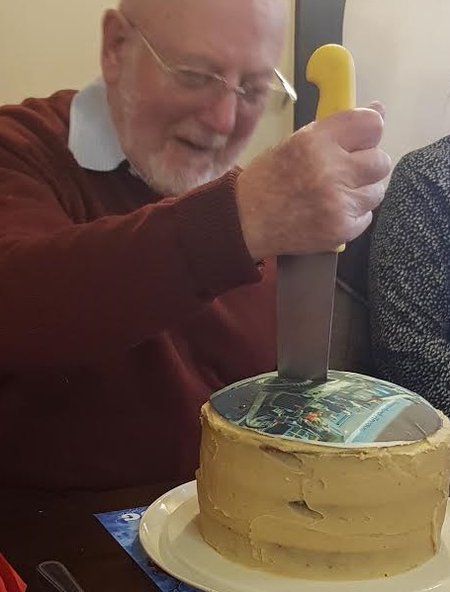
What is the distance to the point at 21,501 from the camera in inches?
42.1

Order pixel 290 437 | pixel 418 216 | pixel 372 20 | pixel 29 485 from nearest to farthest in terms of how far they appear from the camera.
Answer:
1. pixel 290 437
2. pixel 29 485
3. pixel 418 216
4. pixel 372 20

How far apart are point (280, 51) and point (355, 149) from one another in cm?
49

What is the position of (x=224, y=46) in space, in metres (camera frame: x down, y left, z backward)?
(-0.33, 0.00, -1.09)

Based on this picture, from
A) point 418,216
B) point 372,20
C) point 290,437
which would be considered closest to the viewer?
point 290,437

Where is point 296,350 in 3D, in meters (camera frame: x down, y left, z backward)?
(0.05, -0.07, -0.78)

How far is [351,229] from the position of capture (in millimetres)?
751

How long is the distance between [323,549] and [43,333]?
331mm

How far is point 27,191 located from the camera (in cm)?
101

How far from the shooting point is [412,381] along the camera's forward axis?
1.52 metres

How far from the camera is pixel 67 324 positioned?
79 centimetres

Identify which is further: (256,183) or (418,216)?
(418,216)

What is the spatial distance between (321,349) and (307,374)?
1.1 inches

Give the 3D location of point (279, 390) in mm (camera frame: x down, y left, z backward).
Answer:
(84, -48, -752)

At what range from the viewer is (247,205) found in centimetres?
75

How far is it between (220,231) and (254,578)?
287 mm

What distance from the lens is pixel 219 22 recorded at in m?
1.08

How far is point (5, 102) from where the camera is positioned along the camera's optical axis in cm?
155

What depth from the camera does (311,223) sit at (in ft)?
2.44

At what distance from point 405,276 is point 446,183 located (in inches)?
7.7

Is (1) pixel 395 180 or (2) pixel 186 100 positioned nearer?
(2) pixel 186 100

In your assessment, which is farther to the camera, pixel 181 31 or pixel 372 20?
pixel 372 20

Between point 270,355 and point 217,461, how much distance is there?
1.78ft
